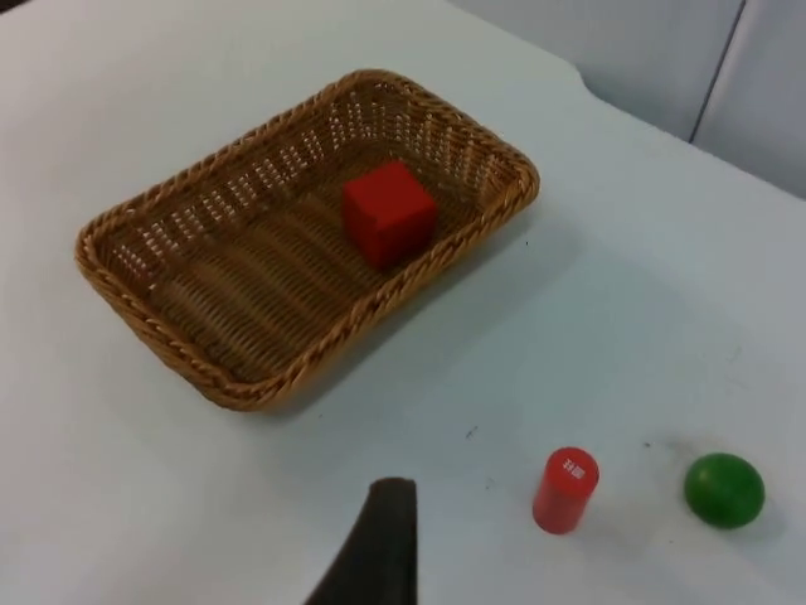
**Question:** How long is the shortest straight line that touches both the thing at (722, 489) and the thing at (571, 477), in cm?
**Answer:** 6.3

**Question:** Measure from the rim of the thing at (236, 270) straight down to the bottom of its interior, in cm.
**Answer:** 5.4

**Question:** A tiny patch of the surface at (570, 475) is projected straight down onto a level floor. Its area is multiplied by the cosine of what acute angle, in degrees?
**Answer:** 3

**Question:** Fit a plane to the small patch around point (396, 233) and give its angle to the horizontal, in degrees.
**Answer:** 86

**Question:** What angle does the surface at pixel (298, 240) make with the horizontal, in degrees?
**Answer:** 1

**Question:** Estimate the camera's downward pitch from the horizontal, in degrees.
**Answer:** 52

